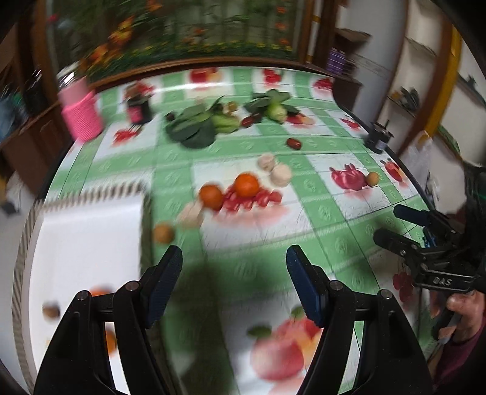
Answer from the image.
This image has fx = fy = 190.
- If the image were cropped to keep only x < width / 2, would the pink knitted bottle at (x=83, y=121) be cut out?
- No.
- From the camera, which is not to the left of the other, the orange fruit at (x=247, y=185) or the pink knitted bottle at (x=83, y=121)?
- The orange fruit.
